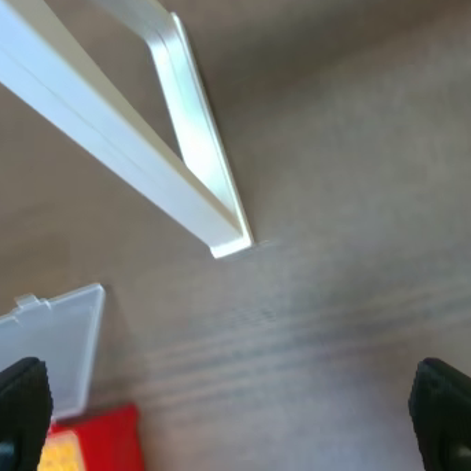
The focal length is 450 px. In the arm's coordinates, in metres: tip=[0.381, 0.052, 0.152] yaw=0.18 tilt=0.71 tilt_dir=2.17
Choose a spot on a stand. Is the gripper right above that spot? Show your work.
Stand: pixel (184, 140)
Spot straight below the gripper: (329, 323)
Offset right in the image ≈ -0.088 m
Offset up in the image ≈ 0.113 m
Image right, in the arm's axes = (cos(yaw), sin(yaw)) = (cos(0.18), sin(0.18)) = (0.984, 0.179)
Image up, in the arm's axes = (-sin(yaw), cos(yaw)) = (-0.179, 0.984)
Move = offset right × image right + offset up × image up = -0.088 × (0.984, 0.179) + 0.113 × (-0.179, 0.984) = (-0.107, 0.095) m
New position = tip + move = (0.381, 0.052) + (-0.107, 0.095) = (0.274, 0.147) m
Distance to move = √((-0.107)² + 0.095²) = 0.143 m
Lined up (within 0.02 m)? 0.143 ≥ 0.02, so no
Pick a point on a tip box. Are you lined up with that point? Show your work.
Tip box: pixel (91, 441)
Spot straight below the gripper: (329, 323)
Offset right in the image ≈ -0.121 m
Offset up in the image ≈ -0.065 m
Image right, in the arm's axes = (cos(yaw), sin(yaw)) = (cos(0.18), sin(0.18)) = (0.984, 0.179)
Image up, in the arm's axes = (-sin(yaw), cos(yaw)) = (-0.179, 0.984)
Move = offset right × image right + offset up × image up = -0.121 × (0.984, 0.179) + (-0.065) × (-0.179, 0.984) = (-0.107, -0.086) m
New position = tip + move = (0.381, 0.052) + (-0.107, -0.086) = (0.274, -0.034) m
Distance to move = √((-0.107)² + (-0.086)²) = 0.137 m
Lined up (within 0.02 m)? 0.137 ≥ 0.02, so no
